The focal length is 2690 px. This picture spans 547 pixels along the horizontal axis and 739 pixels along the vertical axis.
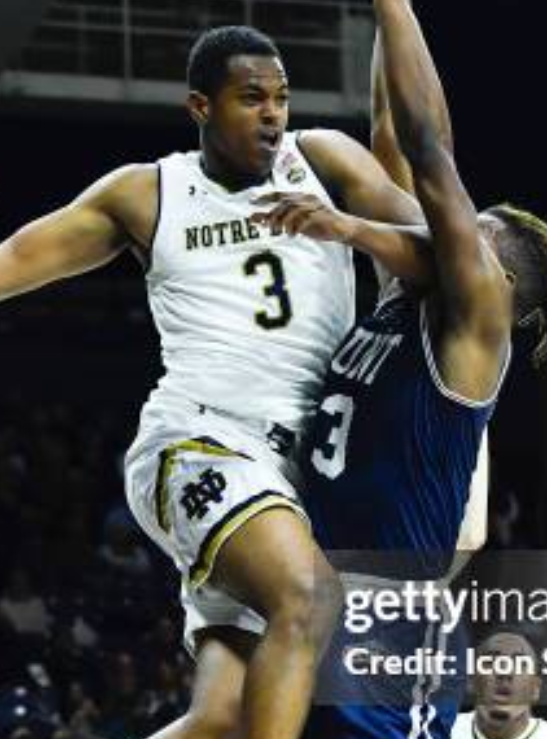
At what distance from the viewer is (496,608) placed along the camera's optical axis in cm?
1743

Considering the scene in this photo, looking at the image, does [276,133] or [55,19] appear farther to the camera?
[55,19]

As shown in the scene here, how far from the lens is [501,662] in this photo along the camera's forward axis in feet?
32.9

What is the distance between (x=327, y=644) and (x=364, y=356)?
0.63m

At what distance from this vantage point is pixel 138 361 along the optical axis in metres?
24.7

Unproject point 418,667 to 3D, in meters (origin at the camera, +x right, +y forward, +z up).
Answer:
(0.31, 5.69, -0.63)

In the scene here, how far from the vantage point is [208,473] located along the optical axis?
18.1ft

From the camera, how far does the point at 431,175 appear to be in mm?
5350

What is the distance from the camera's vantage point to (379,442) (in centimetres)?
560

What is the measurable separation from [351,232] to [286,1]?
18.1 meters

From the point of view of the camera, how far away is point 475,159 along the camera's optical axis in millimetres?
26219

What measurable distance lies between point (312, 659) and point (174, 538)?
0.43 meters

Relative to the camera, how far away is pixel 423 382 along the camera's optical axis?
18.4ft

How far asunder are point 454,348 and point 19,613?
1392 centimetres

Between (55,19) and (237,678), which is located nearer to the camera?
(237,678)

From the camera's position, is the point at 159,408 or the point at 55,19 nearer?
the point at 159,408

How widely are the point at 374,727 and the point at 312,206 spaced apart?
3.84ft

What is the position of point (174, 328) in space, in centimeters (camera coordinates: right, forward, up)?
(-21, 574, 9)

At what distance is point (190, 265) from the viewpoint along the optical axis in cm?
573

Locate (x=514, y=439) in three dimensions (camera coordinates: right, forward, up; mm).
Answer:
(2262, 25214, -657)

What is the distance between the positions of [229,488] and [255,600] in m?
0.24
